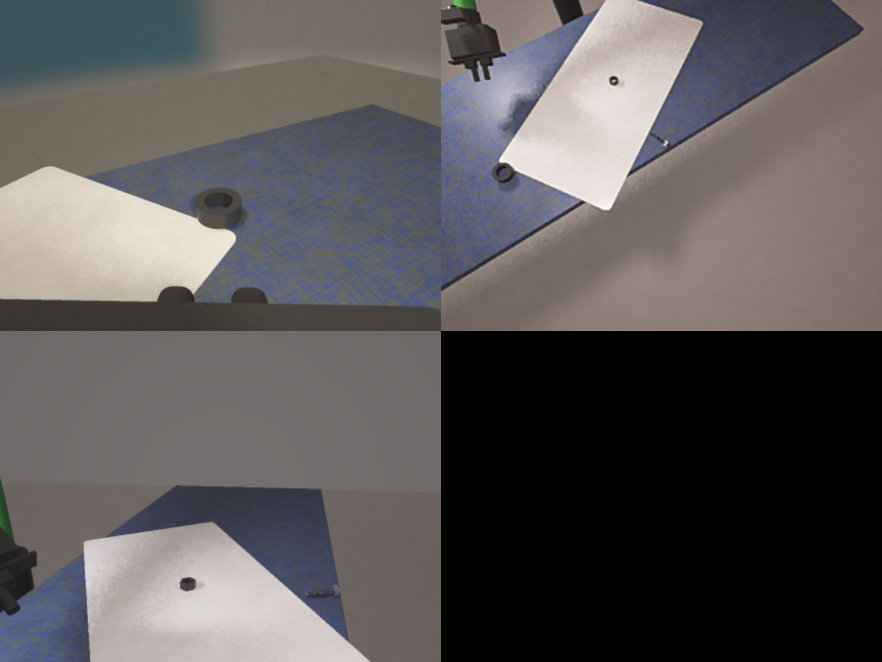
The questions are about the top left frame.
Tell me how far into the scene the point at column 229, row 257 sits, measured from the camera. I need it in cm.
The estimated depth of the point at column 229, row 257 from the camera is 30.6 cm.

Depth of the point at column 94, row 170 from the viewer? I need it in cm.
The camera is separated from the point at column 94, row 170 by 243.4 cm.

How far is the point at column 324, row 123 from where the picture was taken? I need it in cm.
The distance from the camera to the point at column 324, row 123 is 57.8 cm.

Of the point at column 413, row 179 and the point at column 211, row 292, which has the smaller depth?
From the camera's viewpoint, the closer of the point at column 413, row 179 and the point at column 211, row 292 is the point at column 211, row 292.

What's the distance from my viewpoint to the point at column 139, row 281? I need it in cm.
Looking through the camera, the point at column 139, row 281 is about 28.4 cm away.

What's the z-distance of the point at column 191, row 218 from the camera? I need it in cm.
Relative to the camera, the point at column 191, row 218 sits at a depth of 35.9 cm.

